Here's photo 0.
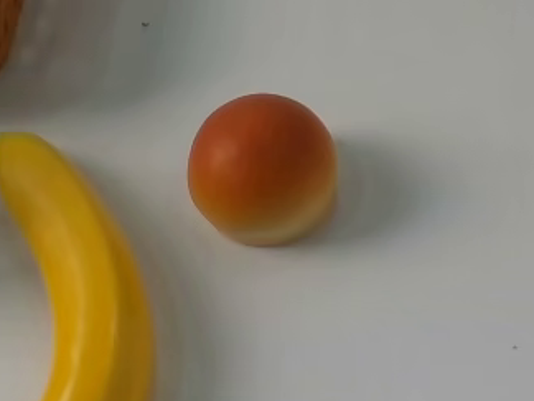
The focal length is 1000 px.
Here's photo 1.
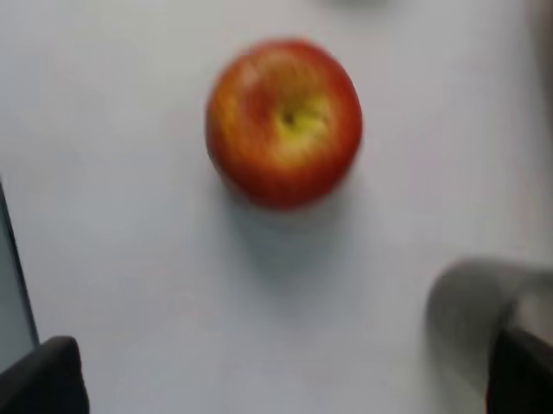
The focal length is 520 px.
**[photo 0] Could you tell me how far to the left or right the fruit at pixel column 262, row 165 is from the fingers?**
0.8 inches left

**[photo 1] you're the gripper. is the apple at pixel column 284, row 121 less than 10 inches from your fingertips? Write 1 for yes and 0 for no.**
1

